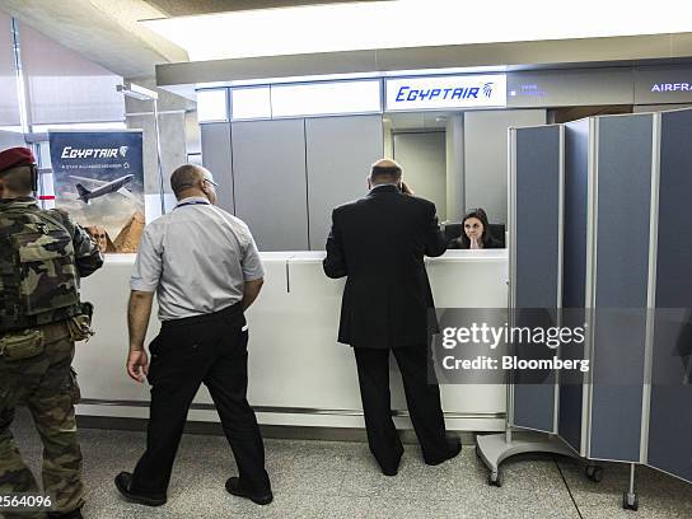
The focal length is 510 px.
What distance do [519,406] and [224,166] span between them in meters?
3.93

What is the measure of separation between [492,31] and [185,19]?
284cm

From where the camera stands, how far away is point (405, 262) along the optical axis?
237 centimetres

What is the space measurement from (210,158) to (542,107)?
3306 millimetres

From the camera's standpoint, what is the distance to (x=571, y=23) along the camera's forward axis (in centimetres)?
460

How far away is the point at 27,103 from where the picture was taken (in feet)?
21.5

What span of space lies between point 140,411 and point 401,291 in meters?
1.79

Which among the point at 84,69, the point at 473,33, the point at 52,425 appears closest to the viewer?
the point at 52,425

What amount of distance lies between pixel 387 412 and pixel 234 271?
1.01 metres

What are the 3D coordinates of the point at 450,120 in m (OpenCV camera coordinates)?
(1.03, -1.36, 5.01)

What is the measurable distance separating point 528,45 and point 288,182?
2550 millimetres

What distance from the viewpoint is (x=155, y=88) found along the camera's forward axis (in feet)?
17.8

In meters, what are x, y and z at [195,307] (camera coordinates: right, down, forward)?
(-0.62, 0.20, 2.12)

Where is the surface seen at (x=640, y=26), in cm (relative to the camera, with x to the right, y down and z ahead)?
(261, -207, 450)

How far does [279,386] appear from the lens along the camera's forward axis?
2912 millimetres

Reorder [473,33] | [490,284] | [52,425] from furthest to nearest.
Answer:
[473,33] > [490,284] > [52,425]

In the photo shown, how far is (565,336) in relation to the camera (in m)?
2.31

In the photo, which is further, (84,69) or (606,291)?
(84,69)

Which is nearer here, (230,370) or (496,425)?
(230,370)

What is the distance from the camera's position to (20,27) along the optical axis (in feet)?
21.3

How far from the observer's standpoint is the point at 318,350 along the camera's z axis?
285 cm

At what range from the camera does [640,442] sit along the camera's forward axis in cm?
213
